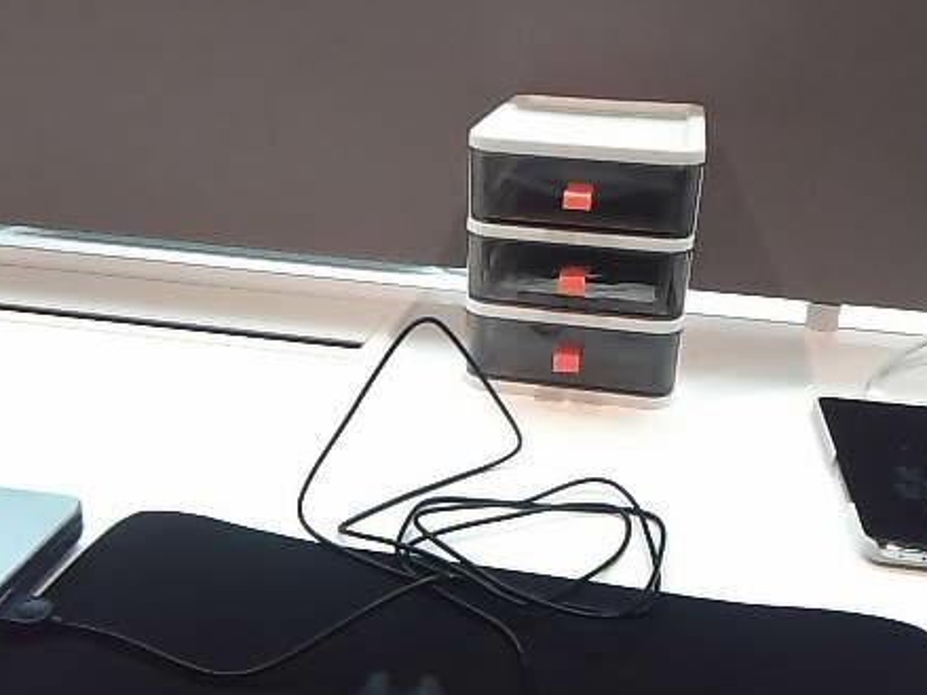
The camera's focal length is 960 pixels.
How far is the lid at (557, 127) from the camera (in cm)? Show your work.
Actual size ≈ 13.1 cm
Opposite edges: (478, 123), (704, 136)
Size in the image = √((704 − 478)² + (136 − 123)²) = 226 px
Depth = focal length × actual size / size in the image = 960 × 13.1 / 226 = 55.6 cm
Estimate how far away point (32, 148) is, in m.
0.77
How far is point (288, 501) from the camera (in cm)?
46.5
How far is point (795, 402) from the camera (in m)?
0.59
